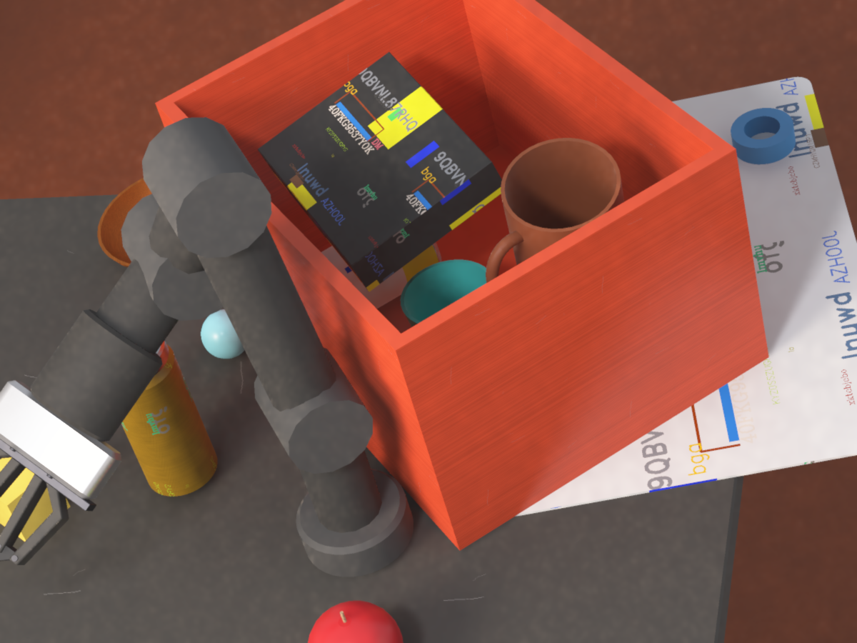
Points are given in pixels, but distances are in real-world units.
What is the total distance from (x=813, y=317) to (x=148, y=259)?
22.23 inches

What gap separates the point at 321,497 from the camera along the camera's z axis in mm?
1656

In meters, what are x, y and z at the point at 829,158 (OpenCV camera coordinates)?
(0.352, -0.143, 1.918)

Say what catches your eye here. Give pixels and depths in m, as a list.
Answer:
- ball (221, 336): 1.874 m

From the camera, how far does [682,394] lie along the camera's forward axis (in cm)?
172.7

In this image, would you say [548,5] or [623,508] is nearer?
[623,508]

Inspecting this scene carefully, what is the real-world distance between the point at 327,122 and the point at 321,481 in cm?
33.7

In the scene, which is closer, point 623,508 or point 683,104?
point 623,508

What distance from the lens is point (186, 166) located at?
1435 mm

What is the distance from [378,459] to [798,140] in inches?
19.30

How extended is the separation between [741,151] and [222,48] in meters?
1.707

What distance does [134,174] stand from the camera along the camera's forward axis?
331.3 centimetres

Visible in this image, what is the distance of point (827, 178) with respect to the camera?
1899 mm

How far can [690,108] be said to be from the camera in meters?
2.009

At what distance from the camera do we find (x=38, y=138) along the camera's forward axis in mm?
3434

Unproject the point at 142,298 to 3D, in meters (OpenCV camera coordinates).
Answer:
(-0.203, -0.016, 1.552)

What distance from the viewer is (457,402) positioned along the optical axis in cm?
159.8

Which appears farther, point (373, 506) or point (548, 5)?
point (548, 5)
